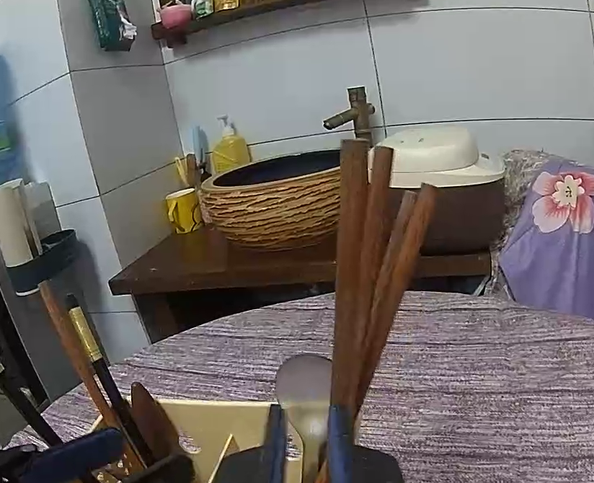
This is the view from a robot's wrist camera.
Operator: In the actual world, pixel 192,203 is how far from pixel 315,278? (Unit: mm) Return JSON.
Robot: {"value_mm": 514}
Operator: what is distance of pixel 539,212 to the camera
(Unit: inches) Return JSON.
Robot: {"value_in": 26.1}
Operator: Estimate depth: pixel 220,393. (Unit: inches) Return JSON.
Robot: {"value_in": 18.3}
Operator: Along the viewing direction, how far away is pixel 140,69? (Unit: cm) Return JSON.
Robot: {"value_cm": 109.7}
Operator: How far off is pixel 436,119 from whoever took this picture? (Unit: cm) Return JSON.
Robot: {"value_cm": 107.8}
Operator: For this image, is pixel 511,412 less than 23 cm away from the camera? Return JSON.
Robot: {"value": false}
